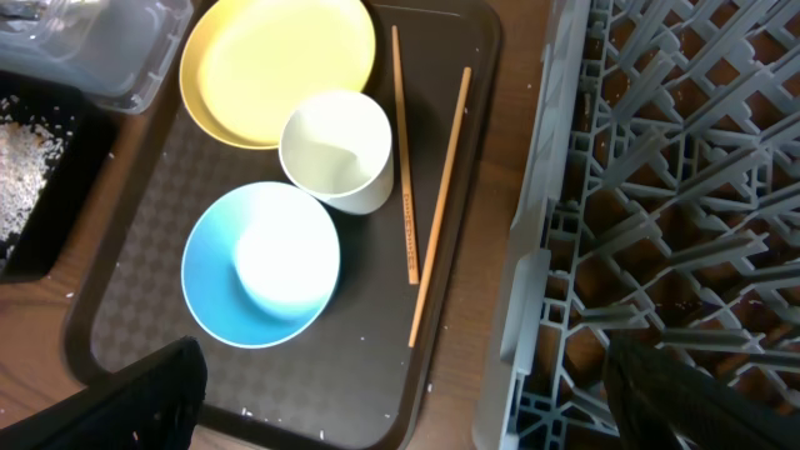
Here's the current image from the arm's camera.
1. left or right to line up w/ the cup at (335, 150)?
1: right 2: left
2
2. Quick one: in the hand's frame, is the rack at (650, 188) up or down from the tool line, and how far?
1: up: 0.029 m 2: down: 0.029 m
2
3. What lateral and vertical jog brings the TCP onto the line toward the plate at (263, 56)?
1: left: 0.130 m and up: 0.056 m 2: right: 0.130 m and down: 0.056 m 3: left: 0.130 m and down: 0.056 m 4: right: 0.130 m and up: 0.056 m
1
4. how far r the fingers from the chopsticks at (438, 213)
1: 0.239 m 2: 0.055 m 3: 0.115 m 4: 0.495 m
1
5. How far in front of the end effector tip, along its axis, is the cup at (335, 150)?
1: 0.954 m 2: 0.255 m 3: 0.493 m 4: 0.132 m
2
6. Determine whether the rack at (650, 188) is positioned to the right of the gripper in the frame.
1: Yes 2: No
1
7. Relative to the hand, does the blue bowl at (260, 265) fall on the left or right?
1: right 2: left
2
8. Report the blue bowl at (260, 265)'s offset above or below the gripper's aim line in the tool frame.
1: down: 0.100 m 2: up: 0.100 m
1
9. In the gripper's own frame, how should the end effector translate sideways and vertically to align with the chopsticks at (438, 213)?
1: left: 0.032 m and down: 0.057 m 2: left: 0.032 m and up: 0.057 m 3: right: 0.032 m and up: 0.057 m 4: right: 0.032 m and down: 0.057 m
4
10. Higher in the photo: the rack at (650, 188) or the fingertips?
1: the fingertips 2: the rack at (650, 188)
2
